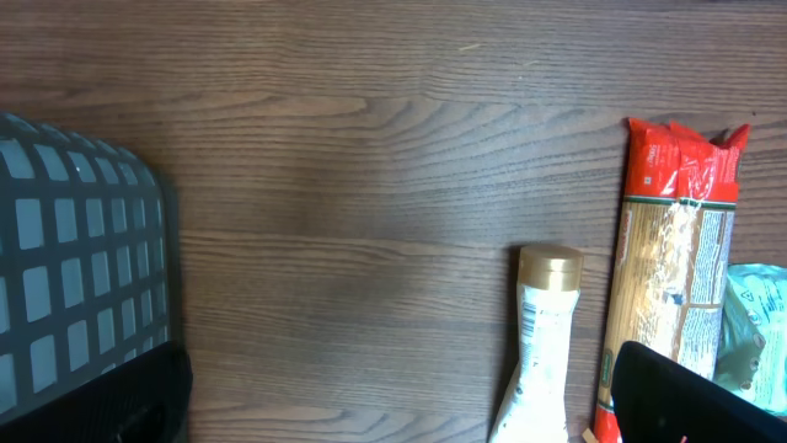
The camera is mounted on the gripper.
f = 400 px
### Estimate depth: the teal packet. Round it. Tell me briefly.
From the viewpoint of this photo, the teal packet is 32 cm away.

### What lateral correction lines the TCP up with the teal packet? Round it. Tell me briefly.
Laterally, the teal packet lies away from the gripper tips by 29 cm right.

